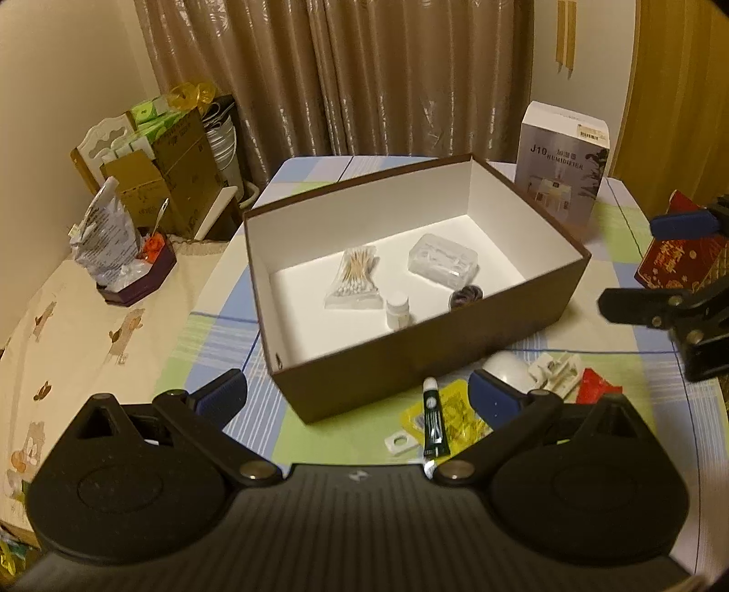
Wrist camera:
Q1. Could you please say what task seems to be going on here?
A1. It looks like small items on a table are being sorted or packed into an open box.

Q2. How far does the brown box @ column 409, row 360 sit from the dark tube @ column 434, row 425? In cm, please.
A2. 7.0cm

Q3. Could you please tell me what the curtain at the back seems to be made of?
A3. It seems to be made of a shiny fabric.

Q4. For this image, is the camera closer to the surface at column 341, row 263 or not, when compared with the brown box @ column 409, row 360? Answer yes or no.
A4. no

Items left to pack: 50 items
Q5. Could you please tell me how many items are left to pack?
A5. 50 items

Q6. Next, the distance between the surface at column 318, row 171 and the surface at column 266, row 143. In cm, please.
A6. 88.8cm

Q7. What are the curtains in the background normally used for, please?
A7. Curtains are normally used to cover a window or screen off a space.

